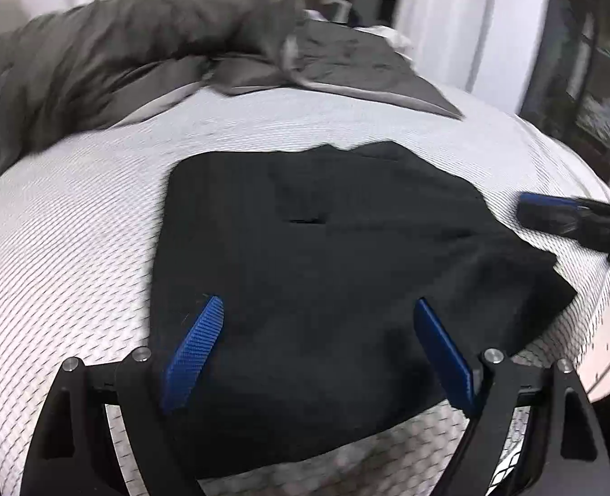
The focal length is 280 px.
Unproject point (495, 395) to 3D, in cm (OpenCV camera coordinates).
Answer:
(5.1, 4.2, 5.5)

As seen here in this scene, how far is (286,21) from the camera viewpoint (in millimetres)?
646

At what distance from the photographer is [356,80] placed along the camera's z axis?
66.5 cm

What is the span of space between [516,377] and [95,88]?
2.378ft

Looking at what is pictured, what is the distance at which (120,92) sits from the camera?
17.42 inches

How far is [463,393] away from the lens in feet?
0.216

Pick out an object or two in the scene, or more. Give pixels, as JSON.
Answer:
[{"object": "rumpled grey-green duvet", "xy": [123, 51]}, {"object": "white textured mattress", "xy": [64, 255]}]

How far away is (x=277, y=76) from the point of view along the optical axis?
2.104 feet

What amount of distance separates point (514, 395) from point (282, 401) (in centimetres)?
10.2

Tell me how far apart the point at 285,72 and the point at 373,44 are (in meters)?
0.493

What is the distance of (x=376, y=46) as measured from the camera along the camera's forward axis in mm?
858

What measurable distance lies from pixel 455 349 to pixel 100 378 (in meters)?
0.114

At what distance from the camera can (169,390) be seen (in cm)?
6.6

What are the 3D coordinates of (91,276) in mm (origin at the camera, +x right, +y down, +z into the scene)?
(-177, 27, 183)

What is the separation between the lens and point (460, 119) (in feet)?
1.980
